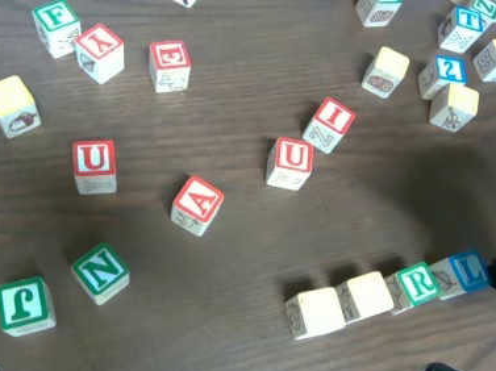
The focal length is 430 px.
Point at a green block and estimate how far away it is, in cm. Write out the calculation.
Position in the image: (100, 269)
Opposite edges: (87, 254), (116, 293)
Span in the image = √((116 - 87)² + (293 - 254)²) = 49 px
True span ≈ 3.3 cm
Distance = focal length · true span / span in the image = 430 · 3.3 / 49 = 29.0 cm
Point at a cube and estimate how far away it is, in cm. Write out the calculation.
Position in the image: (24, 300)
Opposite edges: (18, 282), (30, 332)
Span in the image = √((30 - 18)² + (332 - 282)²) = 51 px
True span ≈ 3.3 cm
Distance = focal length · true span / span in the image = 430 · 3.3 / 51 = 27.8 cm
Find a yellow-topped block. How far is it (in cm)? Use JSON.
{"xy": [7, 94], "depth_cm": 32.4}
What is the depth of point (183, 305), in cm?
31.8
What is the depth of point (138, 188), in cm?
34.7
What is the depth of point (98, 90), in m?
0.374
